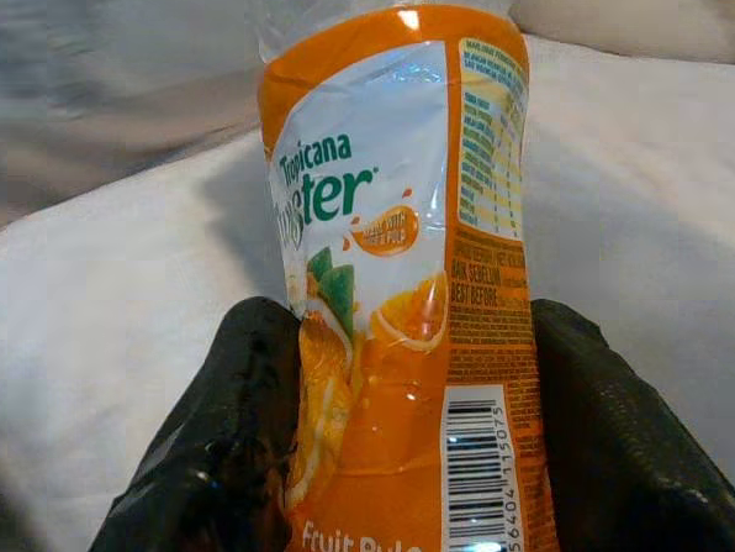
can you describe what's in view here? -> two black gripper fingers are on either side of an orange and white tropicana twister package with orange fruit pictures and a barcode on it. behind it is a pale, soft-looking surface, with a greyish area at the upper left.
What distance is the spot at pixel (x=558, y=529) from the camera at, in centimetres? Round it. -> Approximately 8 centimeters.
How far does the spot at pixel (x=456, y=431) lie from the point of view of this shot, in centimetres? Round it. -> Approximately 7 centimeters.
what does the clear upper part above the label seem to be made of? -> clear plastic
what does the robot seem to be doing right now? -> it seems to be gripping or picking up a drink bottle.
